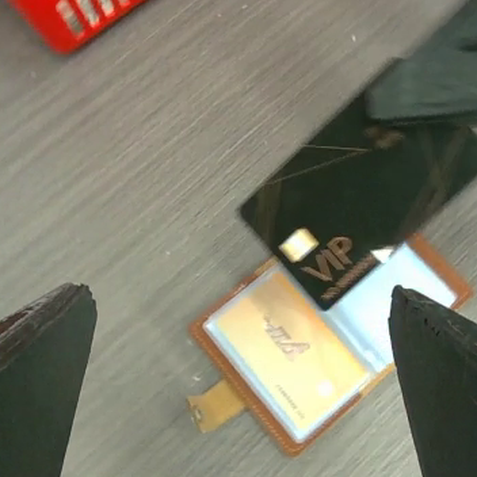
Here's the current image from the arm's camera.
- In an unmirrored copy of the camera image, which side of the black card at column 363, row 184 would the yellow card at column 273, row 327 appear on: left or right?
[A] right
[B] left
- B
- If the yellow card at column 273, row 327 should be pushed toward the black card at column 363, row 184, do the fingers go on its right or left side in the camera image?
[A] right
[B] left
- B
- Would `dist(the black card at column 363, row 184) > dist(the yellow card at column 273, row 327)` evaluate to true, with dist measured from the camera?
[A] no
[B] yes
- A
